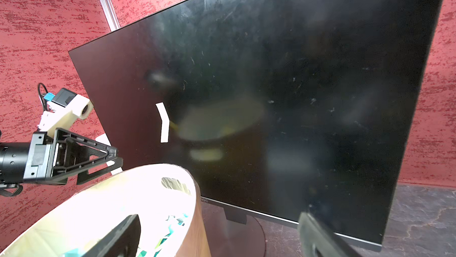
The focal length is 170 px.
[INFO] hand lateral shift for the monitor at (278, 70) (meters; use signs: + is right): 0.074
[INFO] Up/down (gripper camera) from the gripper axis to the monitor at (278, 70): up
